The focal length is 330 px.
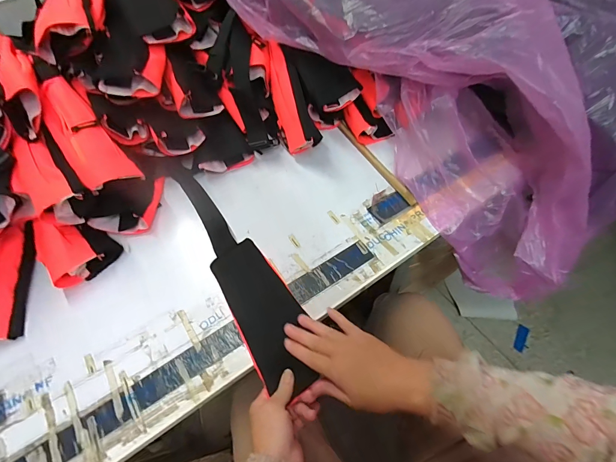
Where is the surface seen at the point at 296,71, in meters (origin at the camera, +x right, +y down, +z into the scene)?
(-0.020, -0.287, 0.600)

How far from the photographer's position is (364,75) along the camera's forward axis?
63.0 centimetres

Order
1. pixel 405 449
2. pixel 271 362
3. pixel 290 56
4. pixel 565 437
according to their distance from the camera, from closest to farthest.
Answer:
pixel 565 437 → pixel 271 362 → pixel 405 449 → pixel 290 56

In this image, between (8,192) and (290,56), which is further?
(290,56)

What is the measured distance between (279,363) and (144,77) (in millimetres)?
483

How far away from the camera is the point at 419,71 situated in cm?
52.2

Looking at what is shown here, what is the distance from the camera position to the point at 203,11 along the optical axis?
619 millimetres

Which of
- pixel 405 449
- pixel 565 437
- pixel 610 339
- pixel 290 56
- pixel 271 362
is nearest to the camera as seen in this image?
pixel 565 437

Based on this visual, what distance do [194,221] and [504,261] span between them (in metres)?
0.586

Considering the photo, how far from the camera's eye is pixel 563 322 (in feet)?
3.970

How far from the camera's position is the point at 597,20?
458 mm

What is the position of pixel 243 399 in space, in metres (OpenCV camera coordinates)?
(-0.100, 0.261, 0.514)

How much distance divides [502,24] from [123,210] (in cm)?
64.5

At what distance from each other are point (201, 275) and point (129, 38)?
411 mm

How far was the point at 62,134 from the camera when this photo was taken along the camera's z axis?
528 millimetres

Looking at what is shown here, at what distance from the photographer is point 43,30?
1.707ft

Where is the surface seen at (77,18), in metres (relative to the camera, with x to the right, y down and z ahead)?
(-0.359, -0.330, 0.518)

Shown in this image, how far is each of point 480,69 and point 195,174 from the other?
49.6 centimetres

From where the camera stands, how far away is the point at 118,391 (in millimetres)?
449

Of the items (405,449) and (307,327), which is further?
(405,449)

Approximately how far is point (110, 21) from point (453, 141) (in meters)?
0.646

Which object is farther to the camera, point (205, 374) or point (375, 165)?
point (375, 165)

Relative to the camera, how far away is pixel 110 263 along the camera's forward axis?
0.554m
